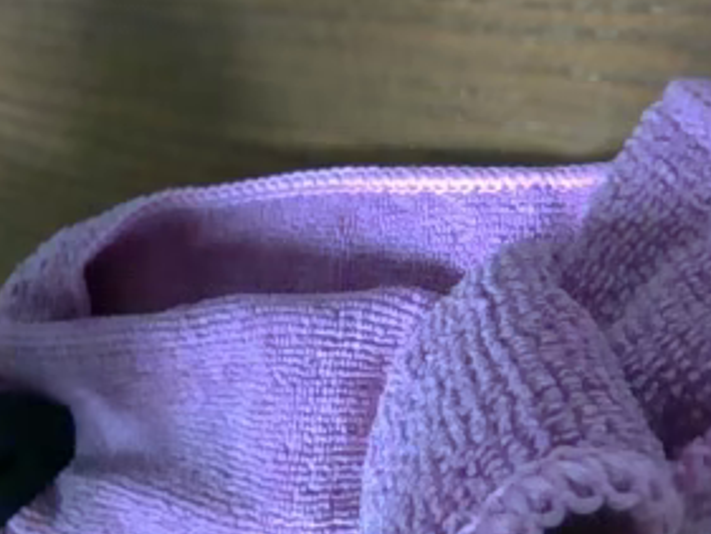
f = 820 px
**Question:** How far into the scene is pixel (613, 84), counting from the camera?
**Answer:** 16.2cm

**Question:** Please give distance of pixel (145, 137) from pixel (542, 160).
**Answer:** 10.2cm

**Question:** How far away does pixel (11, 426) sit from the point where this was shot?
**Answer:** 19.3cm

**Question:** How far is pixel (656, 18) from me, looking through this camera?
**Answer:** 15.9cm

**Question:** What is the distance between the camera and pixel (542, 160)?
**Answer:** 16.8cm

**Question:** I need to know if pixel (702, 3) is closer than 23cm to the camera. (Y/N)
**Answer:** Y

